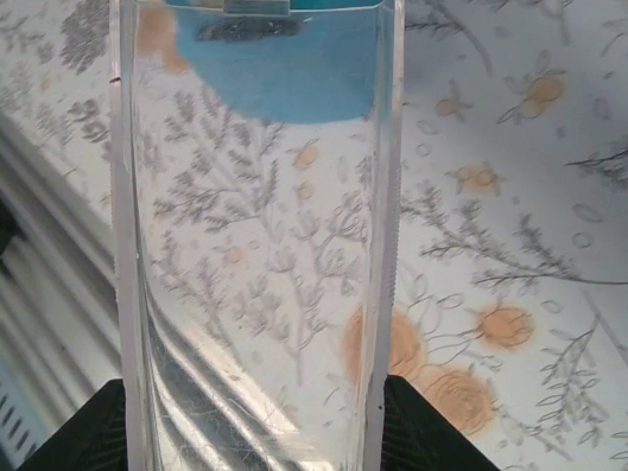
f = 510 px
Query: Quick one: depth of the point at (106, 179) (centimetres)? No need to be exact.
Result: 33 cm
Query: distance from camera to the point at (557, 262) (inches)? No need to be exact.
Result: 9 in
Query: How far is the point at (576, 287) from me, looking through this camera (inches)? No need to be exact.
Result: 9 in
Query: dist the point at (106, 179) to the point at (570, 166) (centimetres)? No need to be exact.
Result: 27 cm
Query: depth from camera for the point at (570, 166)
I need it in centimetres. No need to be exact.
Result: 23 cm
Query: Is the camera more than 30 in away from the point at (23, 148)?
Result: no
